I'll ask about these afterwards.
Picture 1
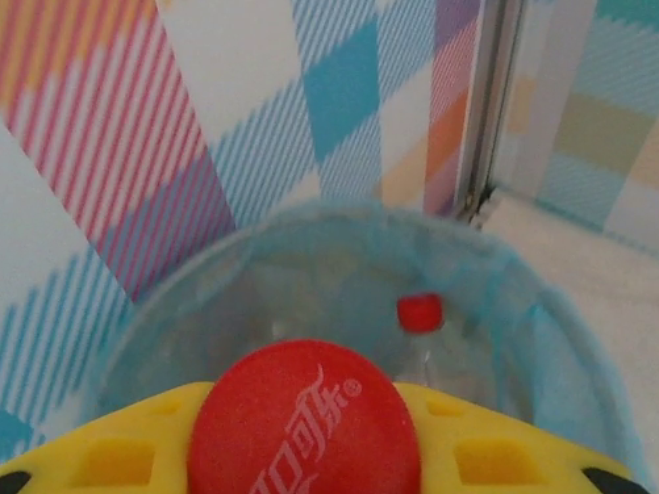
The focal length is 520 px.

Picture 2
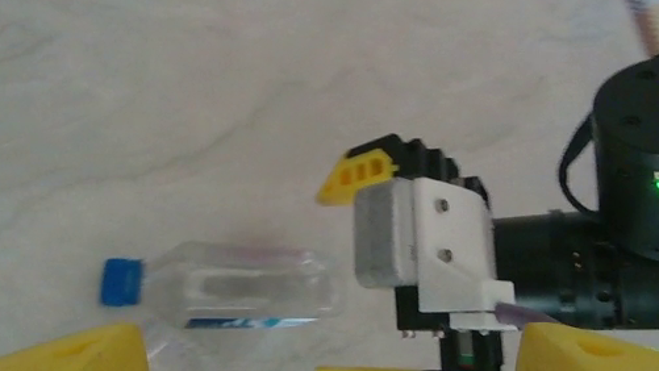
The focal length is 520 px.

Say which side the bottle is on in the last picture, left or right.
Left
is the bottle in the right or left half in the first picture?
Right
